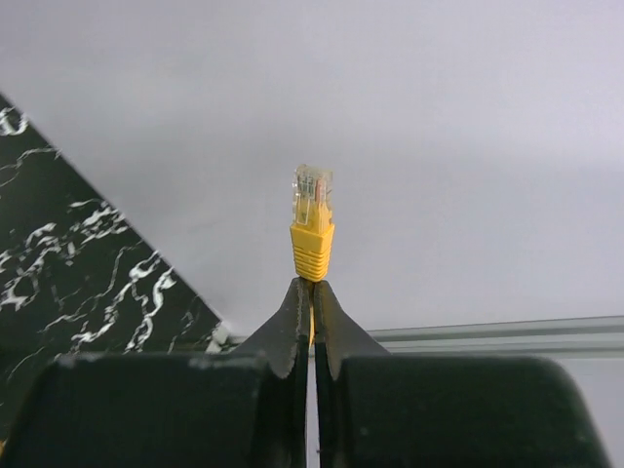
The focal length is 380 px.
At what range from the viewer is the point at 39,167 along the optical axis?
1.377 feet

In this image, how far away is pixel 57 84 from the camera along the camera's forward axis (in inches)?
14.85

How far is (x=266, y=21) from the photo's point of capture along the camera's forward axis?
0.280 meters

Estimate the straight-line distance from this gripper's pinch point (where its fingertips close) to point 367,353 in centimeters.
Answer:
7.3

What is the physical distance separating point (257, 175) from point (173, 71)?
0.394 ft

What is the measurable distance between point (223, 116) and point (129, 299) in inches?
11.00

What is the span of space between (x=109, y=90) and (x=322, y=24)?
225 mm

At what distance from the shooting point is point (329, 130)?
0.329 metres

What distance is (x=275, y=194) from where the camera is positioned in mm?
399

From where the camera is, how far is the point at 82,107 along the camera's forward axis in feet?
1.277

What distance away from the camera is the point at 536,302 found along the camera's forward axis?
0.404m

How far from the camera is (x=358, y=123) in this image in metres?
0.317

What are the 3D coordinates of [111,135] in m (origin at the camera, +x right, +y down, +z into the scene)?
(-0.218, -0.110, 0.404)

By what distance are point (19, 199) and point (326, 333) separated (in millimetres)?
445

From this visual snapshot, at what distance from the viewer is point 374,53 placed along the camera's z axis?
0.899 feet

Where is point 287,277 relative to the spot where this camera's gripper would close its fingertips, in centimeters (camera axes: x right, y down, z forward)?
(-3.5, 3.1, 34.5)

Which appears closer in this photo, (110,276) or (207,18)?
(207,18)

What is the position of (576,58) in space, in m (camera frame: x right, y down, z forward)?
(0.169, -0.117, 0.244)

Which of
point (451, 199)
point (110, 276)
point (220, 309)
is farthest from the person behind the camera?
point (220, 309)

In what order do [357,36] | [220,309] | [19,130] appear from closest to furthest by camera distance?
[357,36] < [19,130] < [220,309]

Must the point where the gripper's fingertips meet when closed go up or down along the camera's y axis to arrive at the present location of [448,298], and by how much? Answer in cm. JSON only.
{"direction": "down", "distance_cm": 5.0}

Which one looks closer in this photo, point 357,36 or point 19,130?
point 357,36

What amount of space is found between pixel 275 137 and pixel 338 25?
0.374ft

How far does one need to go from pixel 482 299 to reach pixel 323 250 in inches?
13.75

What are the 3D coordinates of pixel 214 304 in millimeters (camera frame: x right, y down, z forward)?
(-159, 104, 597)

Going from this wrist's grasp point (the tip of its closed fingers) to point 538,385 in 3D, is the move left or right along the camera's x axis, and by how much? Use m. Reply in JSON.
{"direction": "right", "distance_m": 0.021}

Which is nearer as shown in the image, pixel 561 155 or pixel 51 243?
pixel 561 155
